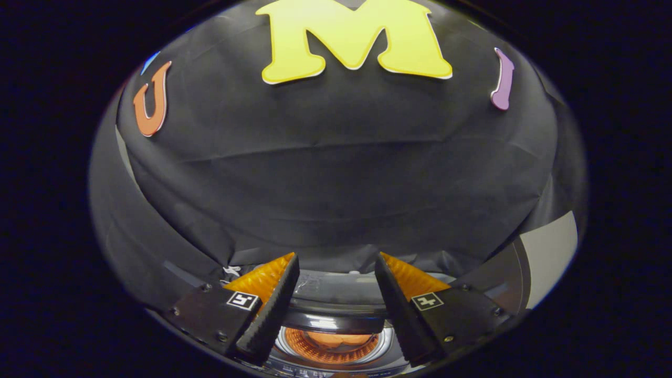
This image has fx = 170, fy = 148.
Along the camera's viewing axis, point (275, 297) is 7.7 centimeters out.
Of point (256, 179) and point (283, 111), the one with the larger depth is point (256, 179).
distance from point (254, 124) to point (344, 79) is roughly 20.1 centimeters
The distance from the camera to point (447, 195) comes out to 41.1 centimeters.
